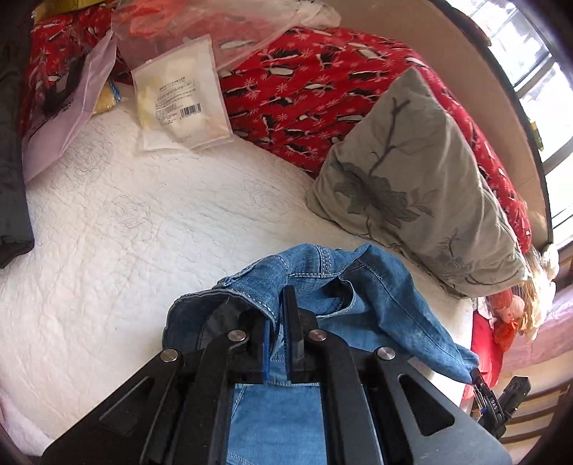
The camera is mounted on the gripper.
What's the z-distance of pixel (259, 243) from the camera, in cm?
30 centimeters.

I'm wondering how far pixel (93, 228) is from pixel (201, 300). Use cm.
21 centimeters.

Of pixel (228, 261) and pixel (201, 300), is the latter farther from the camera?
No.

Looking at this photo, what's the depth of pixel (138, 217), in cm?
24 centimeters.

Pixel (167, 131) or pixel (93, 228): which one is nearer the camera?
Pixel (93, 228).

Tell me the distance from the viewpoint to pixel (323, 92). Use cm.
29 centimeters.

